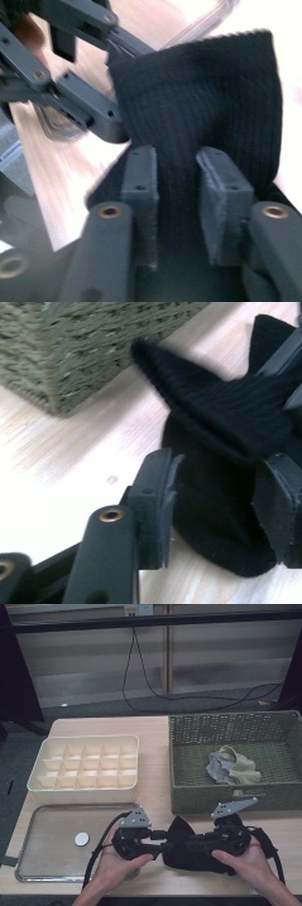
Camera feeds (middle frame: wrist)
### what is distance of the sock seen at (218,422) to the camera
9 centimetres

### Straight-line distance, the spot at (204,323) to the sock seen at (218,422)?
21 centimetres

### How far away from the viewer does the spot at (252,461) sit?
9 centimetres

